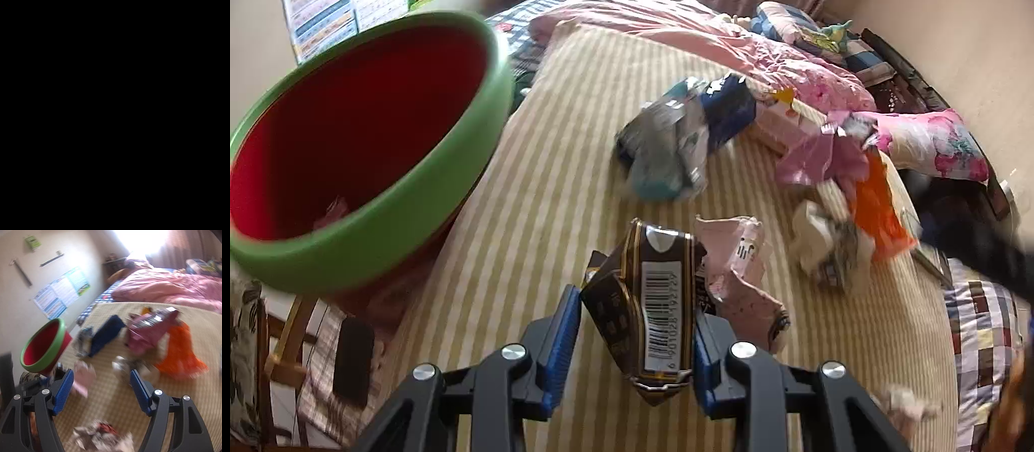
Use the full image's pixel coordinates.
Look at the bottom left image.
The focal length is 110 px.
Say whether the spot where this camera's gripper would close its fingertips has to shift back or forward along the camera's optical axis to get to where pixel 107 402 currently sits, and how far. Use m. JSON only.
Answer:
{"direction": "forward", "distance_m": 0.053}

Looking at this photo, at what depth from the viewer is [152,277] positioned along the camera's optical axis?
2.817 feet

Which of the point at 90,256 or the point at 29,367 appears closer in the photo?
the point at 29,367

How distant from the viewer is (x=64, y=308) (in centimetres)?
164.4

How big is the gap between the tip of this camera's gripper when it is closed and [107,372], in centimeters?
10.1

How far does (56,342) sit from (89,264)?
7.640ft

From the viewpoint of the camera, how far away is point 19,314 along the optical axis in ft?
3.337

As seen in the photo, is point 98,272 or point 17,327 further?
point 98,272

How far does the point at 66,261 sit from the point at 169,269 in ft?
6.076

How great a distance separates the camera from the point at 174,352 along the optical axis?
6.66 inches

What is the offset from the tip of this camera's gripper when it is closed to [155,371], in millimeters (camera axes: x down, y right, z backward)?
(11, 89, -41)

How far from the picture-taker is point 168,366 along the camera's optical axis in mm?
167

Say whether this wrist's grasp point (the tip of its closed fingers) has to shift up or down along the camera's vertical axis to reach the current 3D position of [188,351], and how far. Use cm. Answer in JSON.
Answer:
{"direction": "up", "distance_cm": 2.4}

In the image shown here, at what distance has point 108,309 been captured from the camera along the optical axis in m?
0.381

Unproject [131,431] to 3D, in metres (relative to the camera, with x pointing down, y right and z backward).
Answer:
(0.157, 0.040, -0.130)

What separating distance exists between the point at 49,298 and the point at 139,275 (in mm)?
1347

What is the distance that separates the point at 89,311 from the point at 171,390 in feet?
3.437

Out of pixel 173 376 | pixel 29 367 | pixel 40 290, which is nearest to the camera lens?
pixel 173 376

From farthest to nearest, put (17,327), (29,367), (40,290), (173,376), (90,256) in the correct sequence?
1. (90,256)
2. (40,290)
3. (17,327)
4. (29,367)
5. (173,376)

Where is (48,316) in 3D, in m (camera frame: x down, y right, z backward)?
(-0.407, -0.987, -1.420)

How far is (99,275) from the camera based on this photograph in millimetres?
2184

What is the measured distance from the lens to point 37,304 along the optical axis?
1215mm

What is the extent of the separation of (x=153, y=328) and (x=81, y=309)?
200.0 centimetres

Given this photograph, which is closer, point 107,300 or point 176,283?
point 176,283

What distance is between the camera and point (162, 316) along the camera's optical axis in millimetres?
174

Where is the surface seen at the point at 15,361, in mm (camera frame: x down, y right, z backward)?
(281, -1398, -1046)

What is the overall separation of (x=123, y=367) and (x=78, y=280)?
6.833ft
